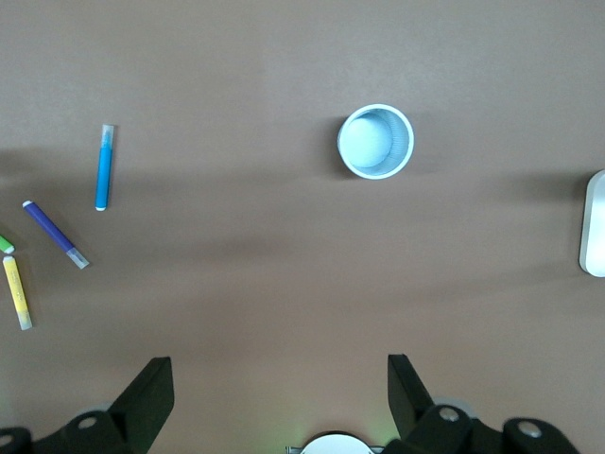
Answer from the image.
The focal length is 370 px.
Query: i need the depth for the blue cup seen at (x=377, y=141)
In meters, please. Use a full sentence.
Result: The distance between the lens and the blue cup seen at (x=377, y=141) is 0.53m.
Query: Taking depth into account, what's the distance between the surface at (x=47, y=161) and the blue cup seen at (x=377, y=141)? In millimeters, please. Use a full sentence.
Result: The straight-line distance between the surface at (x=47, y=161) and the blue cup seen at (x=377, y=141) is 502mm.
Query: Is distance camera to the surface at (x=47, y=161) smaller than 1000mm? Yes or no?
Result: Yes.
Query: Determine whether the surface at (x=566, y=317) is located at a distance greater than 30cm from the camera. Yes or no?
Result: Yes.
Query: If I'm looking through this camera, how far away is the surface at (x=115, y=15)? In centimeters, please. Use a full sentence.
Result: From the lens, the surface at (x=115, y=15) is about 50cm away.
